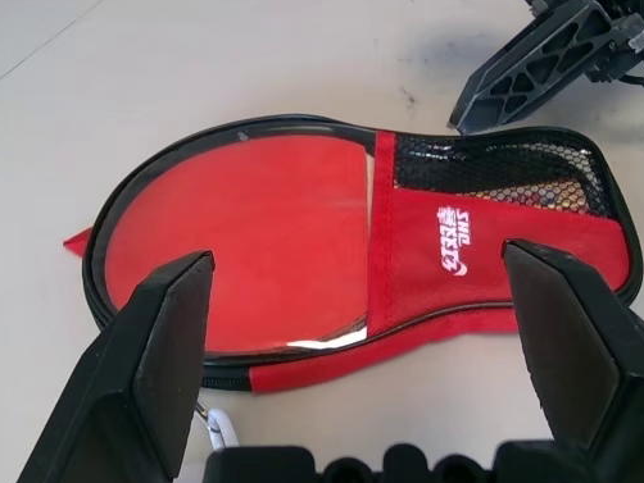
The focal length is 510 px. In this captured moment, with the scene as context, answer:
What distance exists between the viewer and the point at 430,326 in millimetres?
254

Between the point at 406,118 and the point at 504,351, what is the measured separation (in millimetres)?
199

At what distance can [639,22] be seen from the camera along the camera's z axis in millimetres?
258

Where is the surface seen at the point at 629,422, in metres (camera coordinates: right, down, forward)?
(0.046, 0.027, 0.075)

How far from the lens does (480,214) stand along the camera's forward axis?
0.941ft

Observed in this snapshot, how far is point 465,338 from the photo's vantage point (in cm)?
26.0

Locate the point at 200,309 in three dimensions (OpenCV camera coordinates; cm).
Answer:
(-2.8, 1.6, 11.6)

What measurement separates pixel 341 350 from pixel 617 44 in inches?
8.50

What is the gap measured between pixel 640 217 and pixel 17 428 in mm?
367

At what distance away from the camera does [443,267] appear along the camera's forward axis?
0.269 metres

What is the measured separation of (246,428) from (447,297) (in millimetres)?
118

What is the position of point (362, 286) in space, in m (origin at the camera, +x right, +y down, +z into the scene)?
(0.022, 0.024, 0.270)

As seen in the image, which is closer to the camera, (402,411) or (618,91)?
(402,411)

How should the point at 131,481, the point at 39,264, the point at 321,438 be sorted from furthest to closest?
the point at 39,264, the point at 321,438, the point at 131,481

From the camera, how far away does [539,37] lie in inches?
10.62

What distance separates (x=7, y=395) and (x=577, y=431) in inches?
11.23

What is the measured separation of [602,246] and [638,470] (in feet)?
0.725

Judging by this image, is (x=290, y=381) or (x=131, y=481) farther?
(x=290, y=381)

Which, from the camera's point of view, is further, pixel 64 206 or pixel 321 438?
pixel 64 206

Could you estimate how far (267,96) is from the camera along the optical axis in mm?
419

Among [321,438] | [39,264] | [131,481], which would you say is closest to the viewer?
[131,481]

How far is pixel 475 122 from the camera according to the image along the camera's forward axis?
30.5 cm

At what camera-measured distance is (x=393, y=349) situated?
253mm
